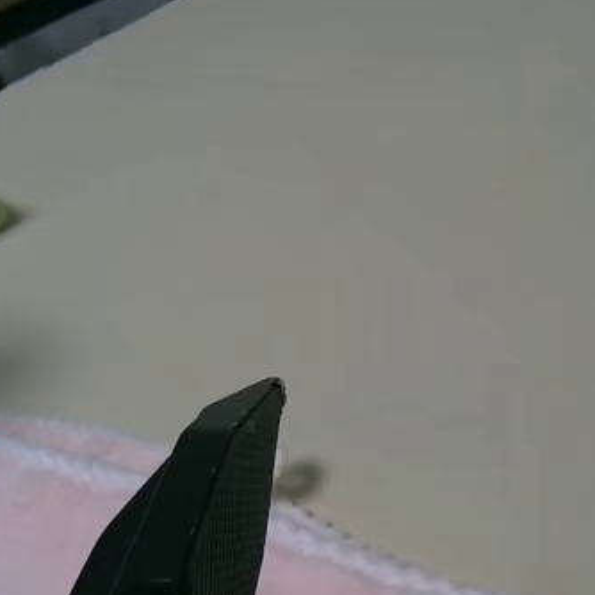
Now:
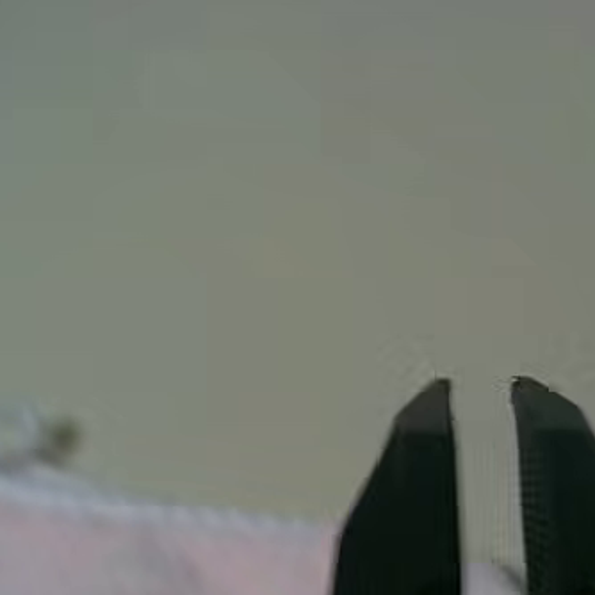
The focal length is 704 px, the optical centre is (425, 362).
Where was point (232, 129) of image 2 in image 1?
[473, 216]
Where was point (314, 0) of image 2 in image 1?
[547, 97]
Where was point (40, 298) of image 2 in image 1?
[295, 358]
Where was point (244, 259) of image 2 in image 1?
[492, 348]
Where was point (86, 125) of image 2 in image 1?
[333, 196]
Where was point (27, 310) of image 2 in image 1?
[283, 369]
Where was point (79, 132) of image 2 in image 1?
[326, 202]
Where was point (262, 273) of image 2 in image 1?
[510, 365]
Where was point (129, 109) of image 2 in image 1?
[372, 185]
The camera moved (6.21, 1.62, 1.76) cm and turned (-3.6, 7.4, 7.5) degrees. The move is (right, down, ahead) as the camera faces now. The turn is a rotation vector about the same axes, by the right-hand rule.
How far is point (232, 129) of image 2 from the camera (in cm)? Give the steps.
Match in image 1: (473, 216)
Lens distortion: small
With the camera's turn undone = (473, 216) rotated by (3.6, -7.4, -7.5) degrees = (359, 170)
Parallax in x = 359 - 232 = 127 px
Pixels from centre = 359 - 425 = -66 px
Depth = (focal length * move right - pixels from centre * move ahead) / parallax = (704 * 6.21 - (-66) * 1.76) / 127 = (4371.84 - (-116.16)) / 127 = 4488 / 127 = 35.3 cm
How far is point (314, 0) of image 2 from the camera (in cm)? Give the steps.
Match in image 1: (547, 97)
Lens distortion: small
With the camera's turn undone = (547, 97) rotated by (3.6, -7.4, -7.5) degrees = (418, 40)
Parallax in x = 418 - 314 = 104 px
Pixels from centre = 418 - 425 = -7 px
Depth = (focal length * move right - pixels from centre * move ahead) / parallax = (704 * 6.21 - (-7) * 1.76) / 104 = (4371.84 - (-12.32)) / 104 = 4384.16 / 104 = 42.2 cm
